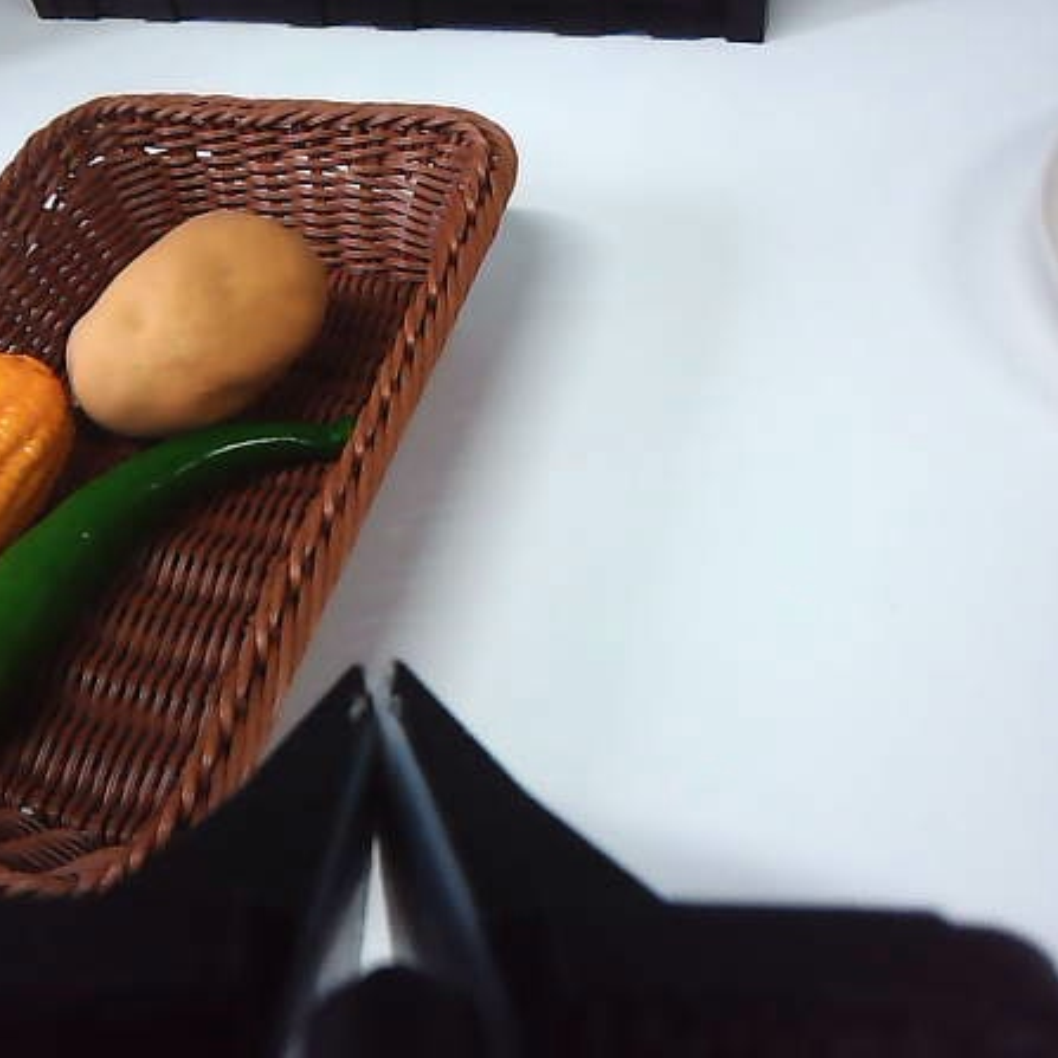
Check whether the width of the potato is under 1 inch. Return a boolean. -> false
Estimate how far from the lens the basket at (147, 727) is. Round it. -> 12 inches
Guess the length of the potato. Round it. -> 3 inches
